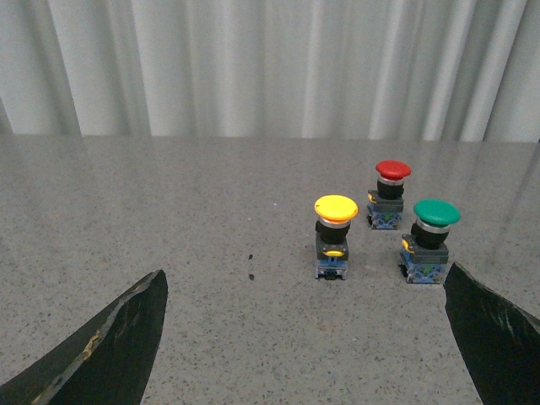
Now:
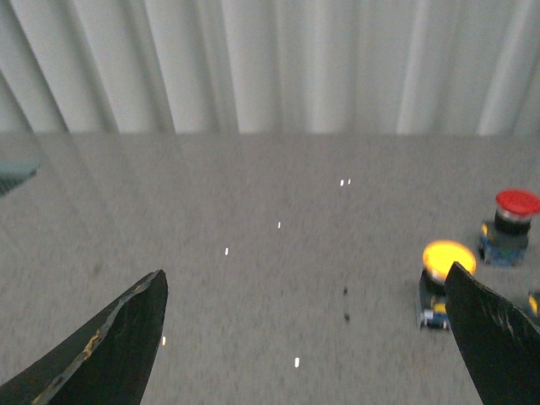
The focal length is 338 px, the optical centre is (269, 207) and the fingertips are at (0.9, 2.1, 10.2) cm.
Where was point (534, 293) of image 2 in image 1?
[405, 236]
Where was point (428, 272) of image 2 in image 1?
[320, 221]
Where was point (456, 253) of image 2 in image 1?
[343, 202]
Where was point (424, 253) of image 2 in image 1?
[316, 204]
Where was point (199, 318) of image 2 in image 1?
[98, 290]
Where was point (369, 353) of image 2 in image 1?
[271, 302]
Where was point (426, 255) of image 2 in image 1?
[318, 205]
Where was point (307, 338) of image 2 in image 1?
[212, 296]
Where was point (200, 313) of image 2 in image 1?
[98, 286]
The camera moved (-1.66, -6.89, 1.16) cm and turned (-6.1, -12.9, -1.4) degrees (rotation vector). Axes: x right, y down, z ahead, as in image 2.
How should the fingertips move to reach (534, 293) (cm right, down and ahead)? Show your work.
Match in image 1: (405, 236)
Lens distortion: small
Without the rotation = (405, 236) rotated by (6.1, 12.9, 1.4) degrees = (503, 206)
Disparity in y = 206 - 293 = -87 px
Pixels from centre = 206 - 207 = -1 px
Depth = (focal length · move down - pixels from centre · move ahead) / disparity = (338 · (-6.89) - (-1) · 1.16) / (-87) = (-2328.82 - (-1.16)) / (-87) = -2327.66 / (-87) = 26.8 cm
Right of the camera ≈ 21.3 cm
Down from the camera ≈ 6.9 cm
From the fingertips = (right, down, depth) - fingertips = (21.3, 6.9, 26.8) - (0.9, 2.1, 10.2) = (20.4, 4.8, 16.6) cm
Between the fingers? no
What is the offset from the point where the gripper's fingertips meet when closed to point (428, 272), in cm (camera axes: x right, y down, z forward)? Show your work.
Match in image 1: (320, 221)
Lens distortion: small
Without the rotation = (320, 221) rotated by (6.1, 12.9, 1.4) degrees = (402, 187)
Disparity in y = 187 - 272 = -85 px
Pixels from centre = 187 - 207 = -20 px
Depth = (focal length · move down - pixels from centre · move ahead) / disparity = (338 · (-6.89) - (-20) · 1.16) / (-85) = (-2328.82 - (-23.2)) / (-85) = -2305.62 / (-85) = 27.1 cm
Right of the camera = (x - centre x) · depth / focal length = (428 - 269) · 27.1 / 338 = 12.7 cm
Down from the camera = (y - centre y) · depth / focal length = (272 - 207) · 27.1 / 338 = 5.2 cm
From the fingertips = (right, down, depth) - fingertips = (12.7, 5.2, 27.1) - (0.9, 2.1, 10.2) = (11.8, 3.1, 16.9) cm
Between the fingers? no
